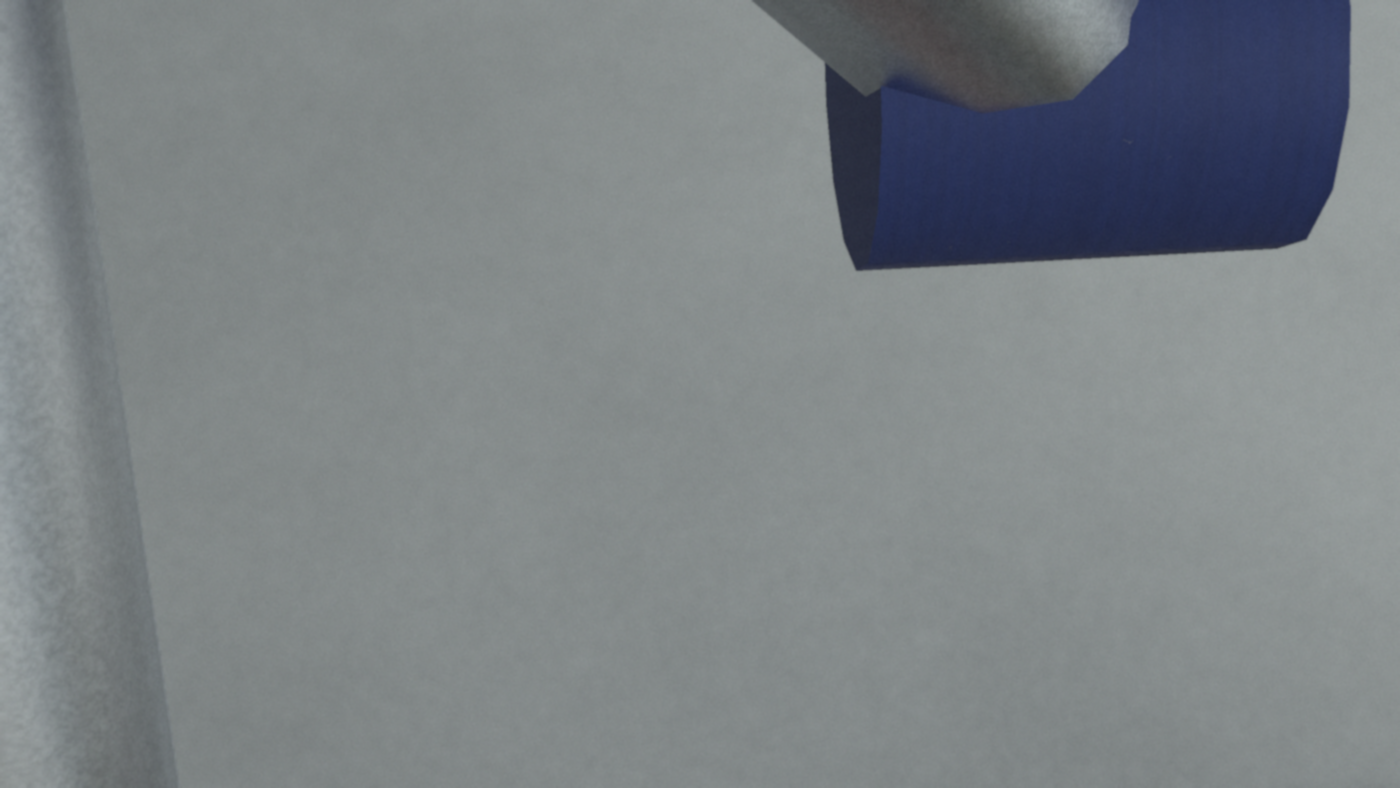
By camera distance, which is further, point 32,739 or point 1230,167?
point 1230,167

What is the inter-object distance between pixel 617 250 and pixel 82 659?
396mm

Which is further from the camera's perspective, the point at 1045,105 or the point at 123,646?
the point at 1045,105

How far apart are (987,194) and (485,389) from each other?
0.927ft

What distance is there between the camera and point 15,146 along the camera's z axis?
189mm

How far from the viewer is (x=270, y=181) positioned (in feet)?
2.016

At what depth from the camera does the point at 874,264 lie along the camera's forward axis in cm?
31.5

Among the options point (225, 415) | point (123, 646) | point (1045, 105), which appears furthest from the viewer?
point (225, 415)

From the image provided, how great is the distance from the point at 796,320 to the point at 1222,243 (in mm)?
271

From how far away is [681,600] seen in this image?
520 mm

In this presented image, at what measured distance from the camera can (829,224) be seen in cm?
60.5

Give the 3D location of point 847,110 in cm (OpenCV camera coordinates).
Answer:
(2.2, -4.2, 32.4)

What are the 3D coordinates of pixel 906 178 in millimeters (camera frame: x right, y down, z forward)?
(28, -30, 297)

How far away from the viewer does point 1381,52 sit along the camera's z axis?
657 mm

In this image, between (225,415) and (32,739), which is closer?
(32,739)

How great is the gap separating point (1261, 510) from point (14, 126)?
1.338ft

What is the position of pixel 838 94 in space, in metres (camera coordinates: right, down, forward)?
(0.021, -0.046, 0.333)

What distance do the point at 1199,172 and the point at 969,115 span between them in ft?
0.113

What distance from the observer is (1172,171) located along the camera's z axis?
300 millimetres

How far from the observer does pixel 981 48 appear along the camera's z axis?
0.281 metres

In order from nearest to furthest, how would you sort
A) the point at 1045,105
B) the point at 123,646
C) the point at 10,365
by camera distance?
1. the point at 10,365
2. the point at 123,646
3. the point at 1045,105

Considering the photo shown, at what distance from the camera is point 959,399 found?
0.563 m

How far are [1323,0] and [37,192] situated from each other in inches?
7.03
